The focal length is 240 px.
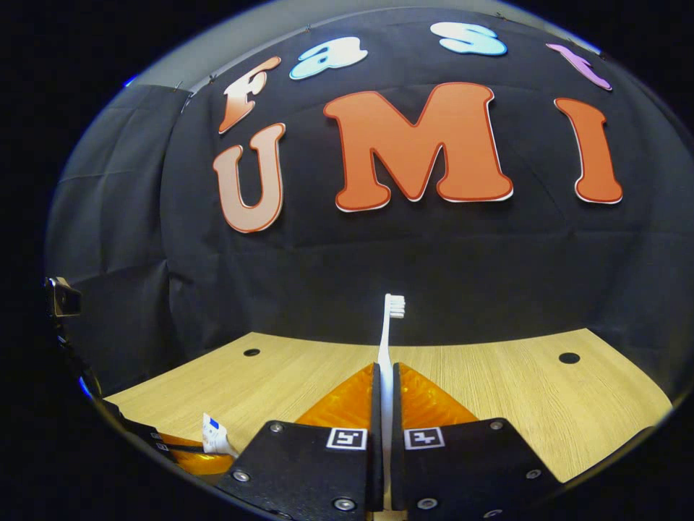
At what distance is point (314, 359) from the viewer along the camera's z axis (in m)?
0.537

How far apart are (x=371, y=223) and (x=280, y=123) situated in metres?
0.360

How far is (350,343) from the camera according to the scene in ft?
1.966

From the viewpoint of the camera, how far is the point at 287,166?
0.476 meters

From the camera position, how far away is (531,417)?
0.596 feet

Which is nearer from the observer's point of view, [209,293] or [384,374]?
[384,374]

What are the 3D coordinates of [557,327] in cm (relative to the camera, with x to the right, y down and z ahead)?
(50.7, 18.8, 36.8)

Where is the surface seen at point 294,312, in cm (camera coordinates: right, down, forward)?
(-15.1, 16.5, 62.8)

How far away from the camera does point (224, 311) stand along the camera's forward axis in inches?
24.96

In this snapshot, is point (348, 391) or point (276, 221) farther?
point (276, 221)

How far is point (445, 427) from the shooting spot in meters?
0.058

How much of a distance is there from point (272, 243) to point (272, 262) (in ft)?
0.192

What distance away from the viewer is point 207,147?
0.560 metres

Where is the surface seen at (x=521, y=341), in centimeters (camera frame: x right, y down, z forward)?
(41.7, 22.5, 41.2)

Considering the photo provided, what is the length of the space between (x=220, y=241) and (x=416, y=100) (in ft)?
2.155

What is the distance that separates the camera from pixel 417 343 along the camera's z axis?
523mm

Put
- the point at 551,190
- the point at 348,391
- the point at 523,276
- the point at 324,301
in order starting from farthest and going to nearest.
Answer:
the point at 324,301 > the point at 523,276 > the point at 551,190 > the point at 348,391

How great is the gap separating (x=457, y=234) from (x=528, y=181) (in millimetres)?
190

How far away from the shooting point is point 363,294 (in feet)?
1.717

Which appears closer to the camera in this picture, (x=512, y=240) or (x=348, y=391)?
(x=348, y=391)

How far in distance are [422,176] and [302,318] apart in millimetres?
503

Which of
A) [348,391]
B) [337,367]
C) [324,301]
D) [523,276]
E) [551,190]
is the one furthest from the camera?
[324,301]

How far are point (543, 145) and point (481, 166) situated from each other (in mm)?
155
